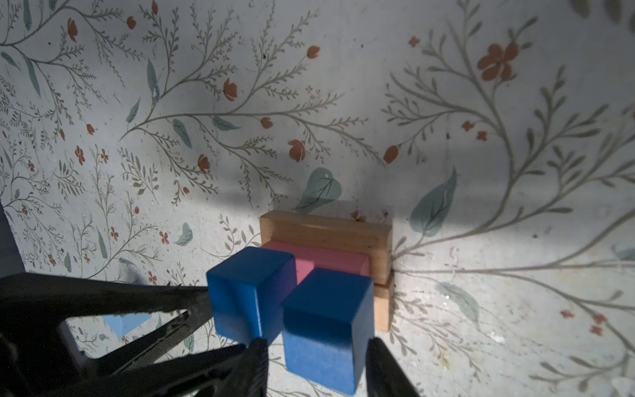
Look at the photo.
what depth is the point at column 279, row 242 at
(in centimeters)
around 15.0 cm

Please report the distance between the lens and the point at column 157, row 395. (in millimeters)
around 82 mm

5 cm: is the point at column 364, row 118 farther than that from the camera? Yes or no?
yes

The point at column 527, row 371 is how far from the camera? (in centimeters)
around 12.1 cm

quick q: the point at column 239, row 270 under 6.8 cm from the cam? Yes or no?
no

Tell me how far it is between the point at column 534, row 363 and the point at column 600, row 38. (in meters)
around 0.124 m

